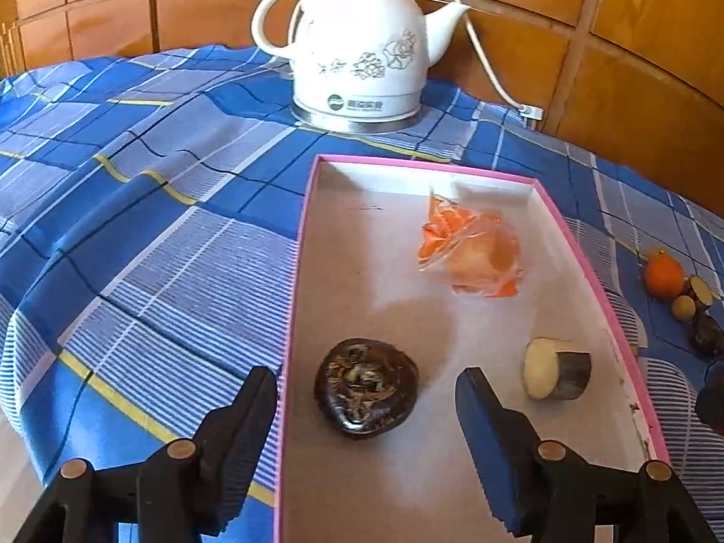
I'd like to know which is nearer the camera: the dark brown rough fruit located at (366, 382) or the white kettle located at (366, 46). the dark brown rough fruit
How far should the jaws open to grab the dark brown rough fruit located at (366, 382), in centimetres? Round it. around 4 centimetres
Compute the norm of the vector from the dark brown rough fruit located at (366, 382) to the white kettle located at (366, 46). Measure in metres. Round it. around 0.31 metres
